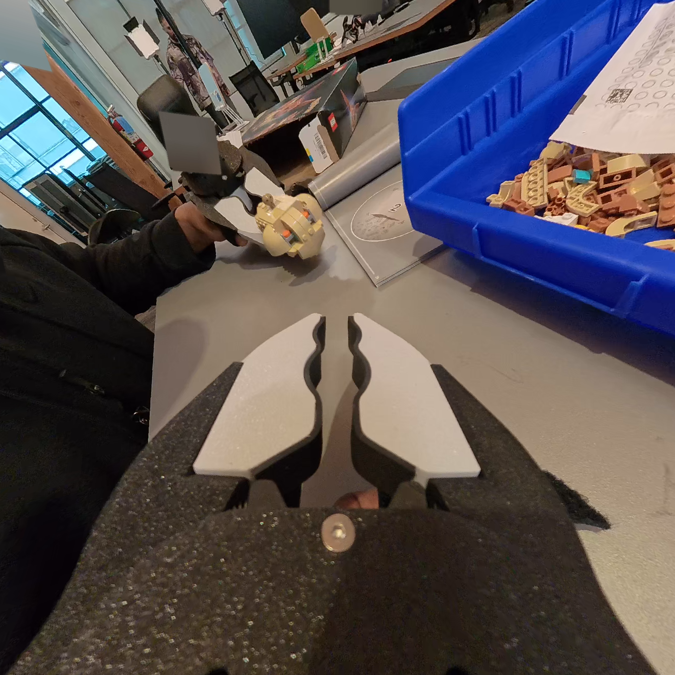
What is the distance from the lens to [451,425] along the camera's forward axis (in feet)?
0.243

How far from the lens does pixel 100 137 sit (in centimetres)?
223.5

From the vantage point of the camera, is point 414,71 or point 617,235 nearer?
point 617,235

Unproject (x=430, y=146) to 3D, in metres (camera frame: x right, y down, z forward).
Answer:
(0.061, -0.126, 0.186)

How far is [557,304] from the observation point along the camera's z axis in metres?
0.167

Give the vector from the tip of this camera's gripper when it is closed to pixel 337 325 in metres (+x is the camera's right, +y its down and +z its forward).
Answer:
(0.000, -0.001, 0.096)

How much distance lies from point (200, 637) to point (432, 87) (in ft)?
0.796

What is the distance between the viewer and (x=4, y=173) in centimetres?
401.3

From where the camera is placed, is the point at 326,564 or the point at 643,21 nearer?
the point at 326,564

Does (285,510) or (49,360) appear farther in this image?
(49,360)

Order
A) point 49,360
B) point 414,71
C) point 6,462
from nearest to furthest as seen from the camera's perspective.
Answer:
point 6,462
point 49,360
point 414,71

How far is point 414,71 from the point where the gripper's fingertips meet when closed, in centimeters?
73.1

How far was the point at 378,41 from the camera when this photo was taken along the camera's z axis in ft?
6.848

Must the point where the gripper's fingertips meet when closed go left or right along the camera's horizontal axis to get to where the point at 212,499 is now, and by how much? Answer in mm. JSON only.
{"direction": "left", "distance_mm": 25}

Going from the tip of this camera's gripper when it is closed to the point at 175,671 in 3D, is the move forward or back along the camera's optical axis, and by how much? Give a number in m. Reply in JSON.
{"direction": "back", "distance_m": 0.108}

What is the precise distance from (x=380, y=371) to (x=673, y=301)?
0.368 ft

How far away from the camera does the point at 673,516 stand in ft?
0.333

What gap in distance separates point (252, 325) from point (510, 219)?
23.8cm

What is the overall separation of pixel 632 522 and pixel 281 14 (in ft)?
21.990

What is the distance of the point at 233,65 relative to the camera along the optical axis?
468.7cm

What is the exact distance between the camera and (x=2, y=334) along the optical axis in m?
0.238

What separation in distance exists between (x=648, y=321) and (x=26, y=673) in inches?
7.67

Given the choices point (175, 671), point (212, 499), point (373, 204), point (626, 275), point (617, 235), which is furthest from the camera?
point (373, 204)

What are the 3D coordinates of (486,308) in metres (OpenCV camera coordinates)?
(0.098, -0.019, 0.186)

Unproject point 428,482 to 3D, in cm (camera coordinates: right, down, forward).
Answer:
(2.0, 3.2, 6.2)

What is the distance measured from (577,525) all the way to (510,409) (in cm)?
5.0

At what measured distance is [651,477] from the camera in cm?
10.9
